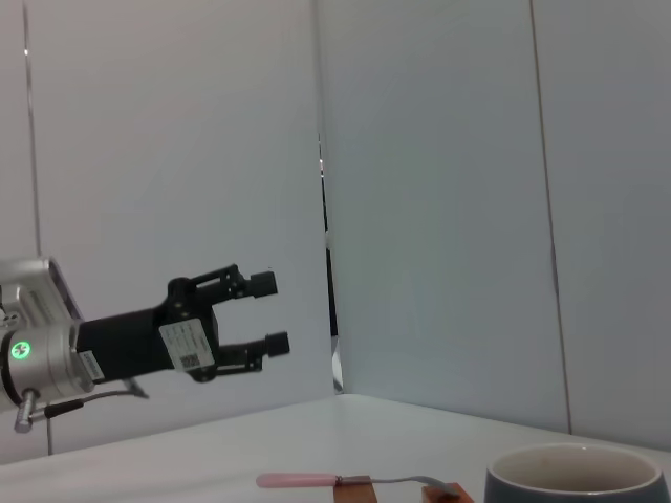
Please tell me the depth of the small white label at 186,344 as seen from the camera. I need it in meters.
0.473 meters
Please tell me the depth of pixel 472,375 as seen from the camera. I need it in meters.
0.793 meters
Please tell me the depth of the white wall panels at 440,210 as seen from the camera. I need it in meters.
0.816 meters
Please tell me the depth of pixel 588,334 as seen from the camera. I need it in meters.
0.662 meters
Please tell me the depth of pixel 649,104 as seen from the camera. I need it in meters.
0.594 meters
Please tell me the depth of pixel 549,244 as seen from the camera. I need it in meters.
0.692 meters
